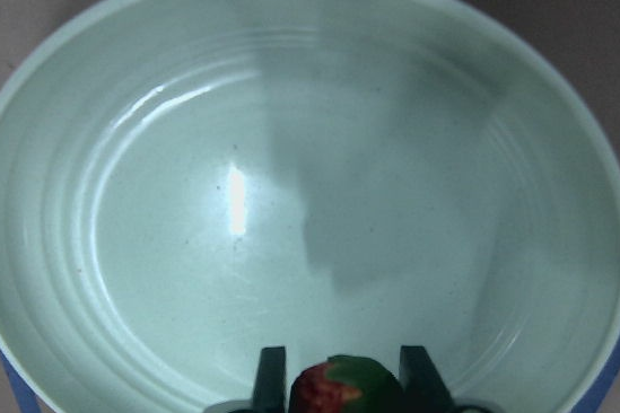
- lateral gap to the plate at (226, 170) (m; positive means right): -0.04
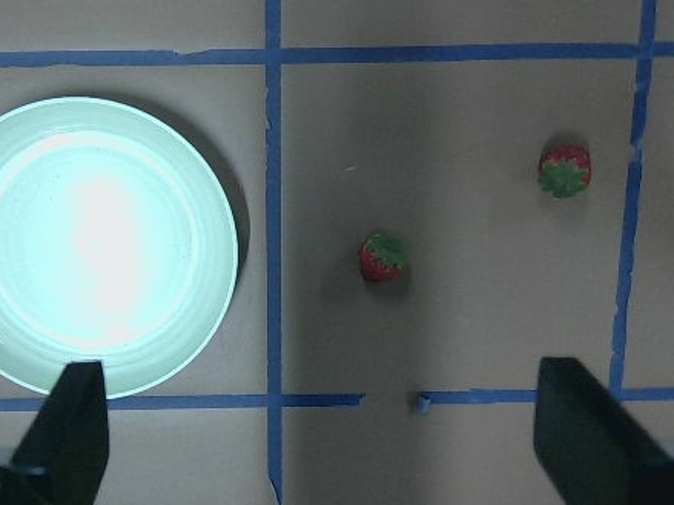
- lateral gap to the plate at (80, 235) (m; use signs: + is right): -0.14
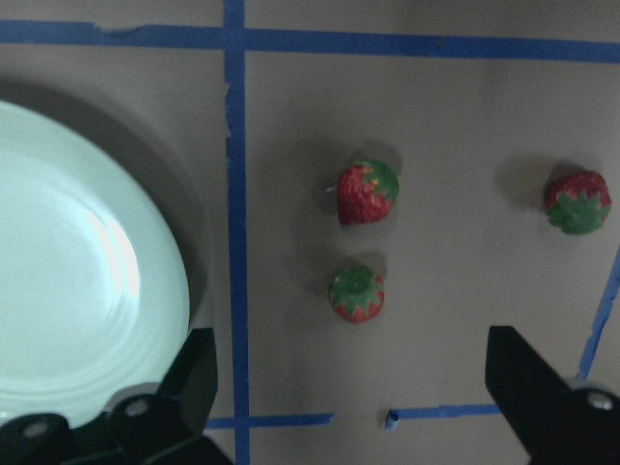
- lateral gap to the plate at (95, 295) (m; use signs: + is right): -0.14
